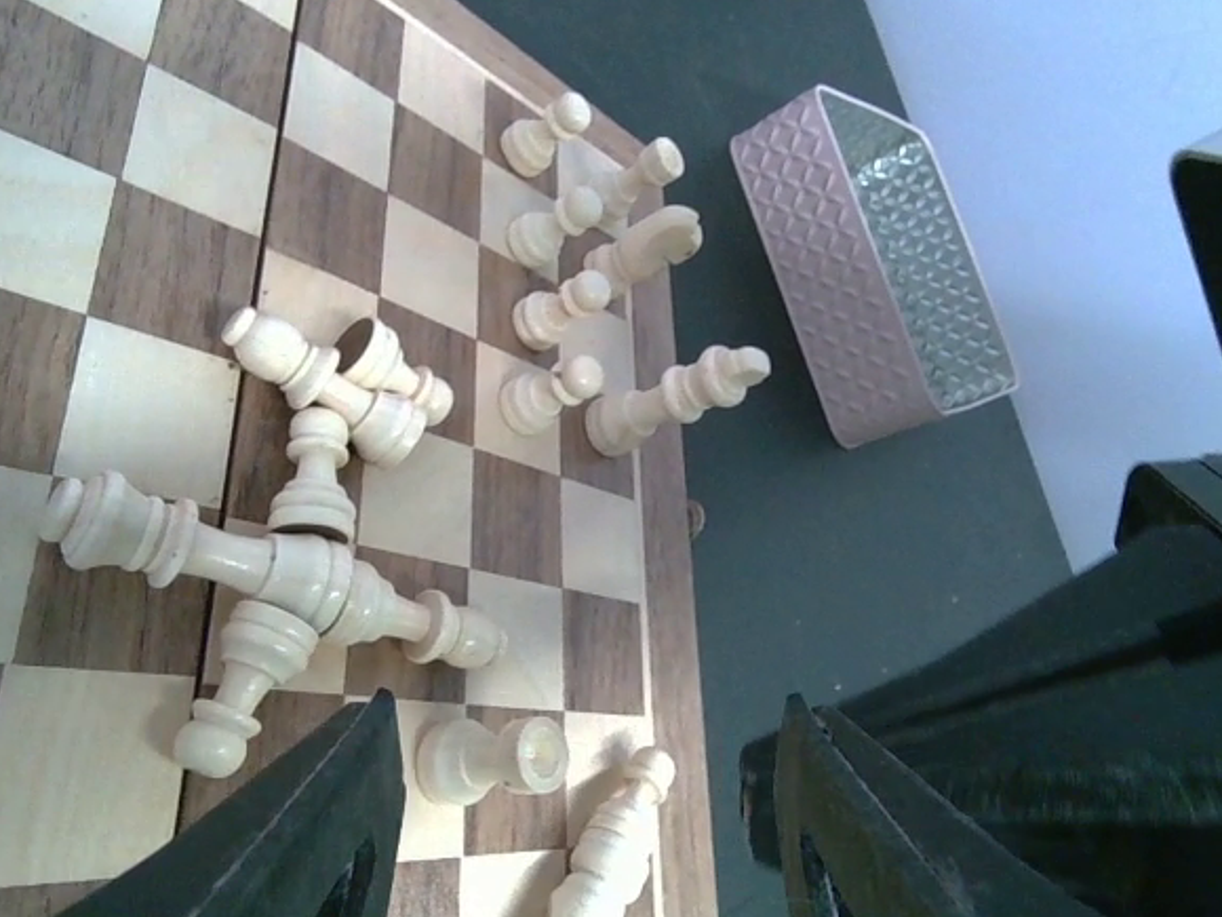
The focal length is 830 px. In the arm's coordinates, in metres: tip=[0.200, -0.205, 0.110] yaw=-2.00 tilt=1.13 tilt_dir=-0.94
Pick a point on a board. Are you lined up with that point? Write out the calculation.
Board: pixel (165, 142)
Where the gripper would land if it went straight down: (269, 787)
Error right in the image ~ -0.048 m
Error up in the image ~ 0.120 m
Image right, in the arm's axes = (cos(yaw), sin(yaw)) = (cos(-2.00), sin(-2.00)) = (-0.416, -0.909)
Image up, in the arm's axes = (-sin(yaw), cos(yaw)) = (0.909, -0.416)
Move = error right * image right + error up * image up = -0.048 * (-0.416, -0.909) + 0.120 * (0.909, -0.416) = (0.129, -0.006) m
Target = tip + move = (0.200, -0.205) + (0.129, -0.006) = (0.329, -0.211) m
Length of the move = sqrt(0.129**2 + (-0.006)**2) = 0.129 m
Lined up (within 0.02 m)? 0.129 >= 0.02, so no
